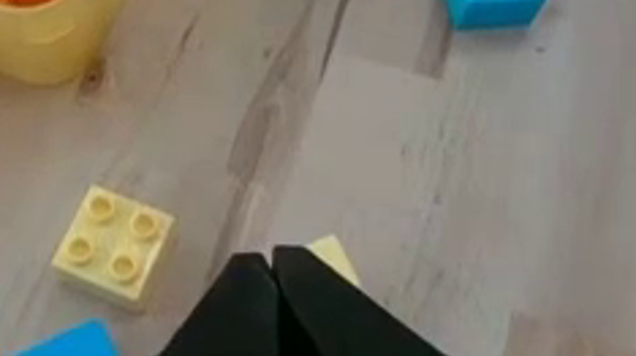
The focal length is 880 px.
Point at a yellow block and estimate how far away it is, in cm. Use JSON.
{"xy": [112, 243], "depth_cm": 29.5}
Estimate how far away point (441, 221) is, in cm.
31.7
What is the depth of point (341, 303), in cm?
8.8
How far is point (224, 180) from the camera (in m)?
0.325
